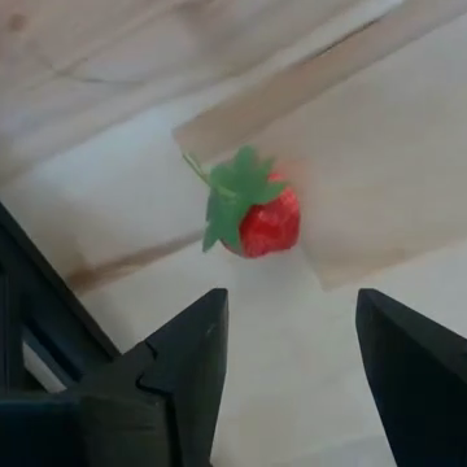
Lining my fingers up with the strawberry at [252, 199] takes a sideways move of 1.4 centimetres left.
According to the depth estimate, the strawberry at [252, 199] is 15.4 centimetres from the camera.
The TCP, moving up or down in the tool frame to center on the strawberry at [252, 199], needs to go 1.6 centimetres up.
